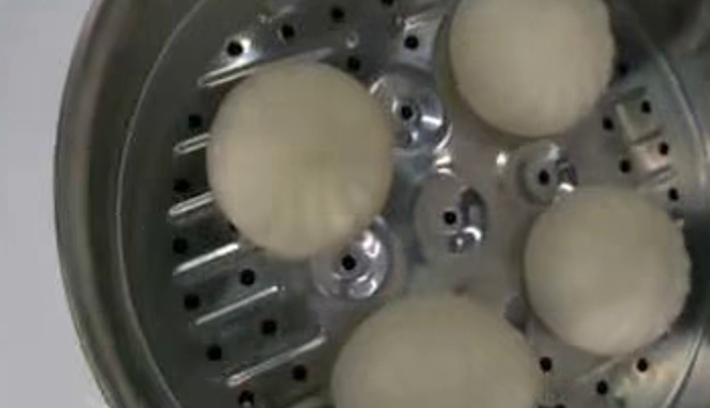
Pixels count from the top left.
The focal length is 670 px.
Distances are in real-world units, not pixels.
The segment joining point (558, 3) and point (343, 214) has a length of 0.125 metres.
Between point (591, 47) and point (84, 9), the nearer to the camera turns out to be point (591, 47).
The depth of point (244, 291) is 0.279 metres.
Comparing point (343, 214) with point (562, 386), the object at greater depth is point (562, 386).
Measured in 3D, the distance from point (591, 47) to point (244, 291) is 0.175 metres.
